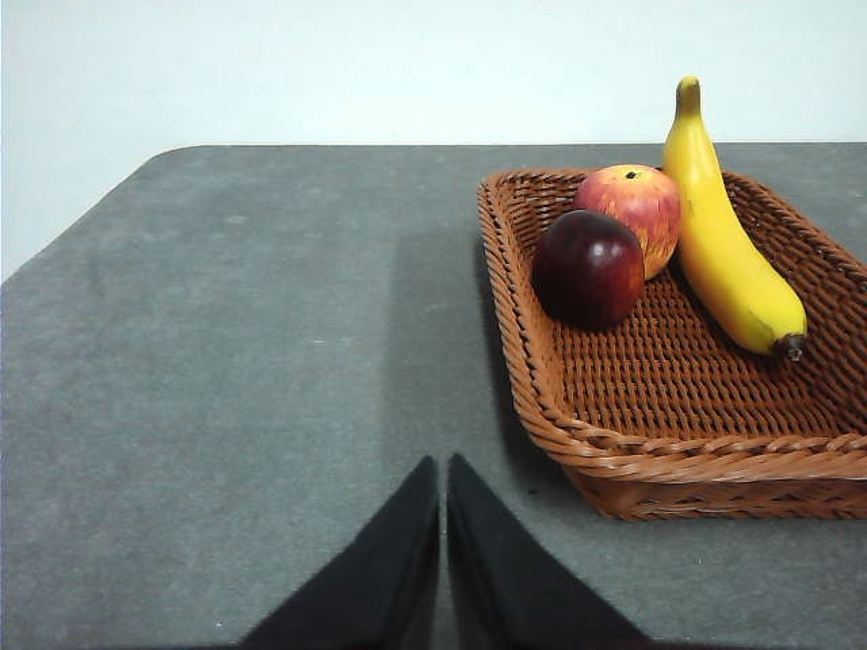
> Could you estimate the x, y, z coordinates of the red apple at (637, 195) relative to the camera? I'd like them in cm, and the axes are x right, y down, z forward.
(11.6, -7.8, 37.0)
> In cm, what is the displacement from the camera's optical center to the banana? Use the axes x right, y down, z forward.
(16.1, -1.7, 33.0)
